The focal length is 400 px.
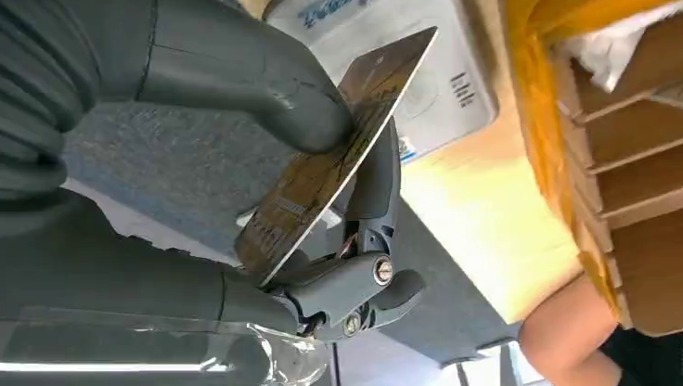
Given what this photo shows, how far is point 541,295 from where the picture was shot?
539mm

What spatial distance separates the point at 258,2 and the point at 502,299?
478 mm

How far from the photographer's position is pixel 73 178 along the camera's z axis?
50.04 inches

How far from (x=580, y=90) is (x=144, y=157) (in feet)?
4.257

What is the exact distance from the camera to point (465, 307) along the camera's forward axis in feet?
8.601

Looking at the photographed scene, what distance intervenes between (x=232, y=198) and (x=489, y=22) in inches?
53.04

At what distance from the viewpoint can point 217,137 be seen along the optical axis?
1.228 metres

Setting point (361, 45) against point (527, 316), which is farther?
point (527, 316)

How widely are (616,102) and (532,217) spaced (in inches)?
9.37

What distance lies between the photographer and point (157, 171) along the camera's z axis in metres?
1.302

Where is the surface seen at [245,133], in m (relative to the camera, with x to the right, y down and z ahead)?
(-0.295, -0.184, 1.230)

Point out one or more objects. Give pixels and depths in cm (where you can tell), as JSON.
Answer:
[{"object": "brownish card", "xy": [317, 180]}, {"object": "white-grey sensor", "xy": [452, 57], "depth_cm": 19.8}]

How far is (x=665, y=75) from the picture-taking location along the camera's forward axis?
0.499 feet

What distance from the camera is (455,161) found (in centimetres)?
29.6

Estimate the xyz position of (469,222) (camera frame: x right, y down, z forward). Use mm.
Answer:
(115, 26, 365)

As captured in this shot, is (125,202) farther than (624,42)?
Yes

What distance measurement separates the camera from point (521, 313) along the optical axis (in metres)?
0.587

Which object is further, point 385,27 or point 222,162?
point 222,162
